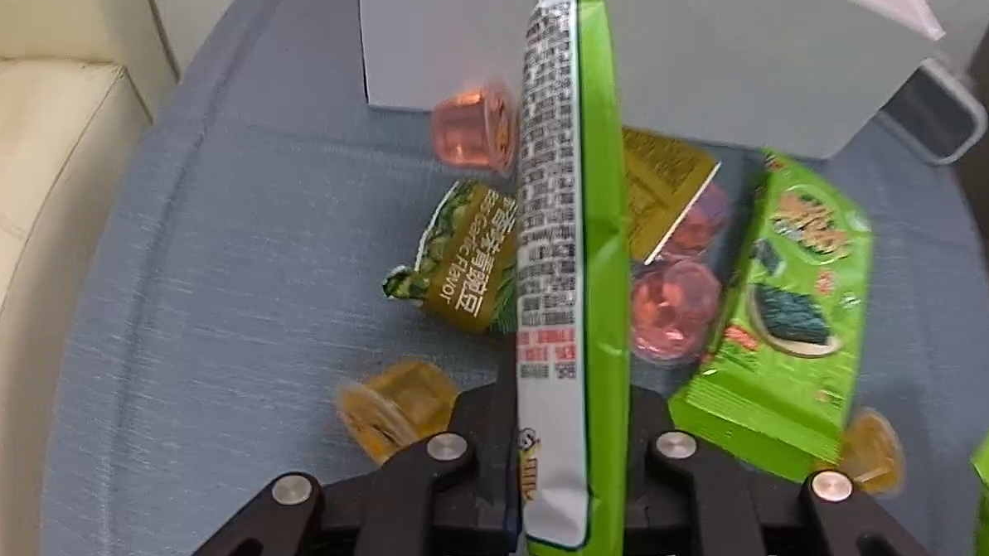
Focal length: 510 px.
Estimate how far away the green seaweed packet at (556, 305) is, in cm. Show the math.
Actual size ≈ 1.7 cm
Endpoints: (516, 305), (629, 305)
Size in pixels = 629 − 516 = 113 px
Depth = focal length × actual size ÷ size in pixels = 510 × 1.7 ÷ 113 = 7.7 cm
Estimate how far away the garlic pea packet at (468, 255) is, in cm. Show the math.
Actual size ≈ 5.6 cm
Endpoints: (440, 318), (498, 190)
Size in pixels = √((498 − 440)² + (318 − 190)²) = 141 px
Depth = focal length × actual size ÷ size in pixels = 510 × 5.6 ÷ 141 = 20.3 cm
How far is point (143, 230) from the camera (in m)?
0.179
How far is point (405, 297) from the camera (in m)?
0.182
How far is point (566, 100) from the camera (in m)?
0.079
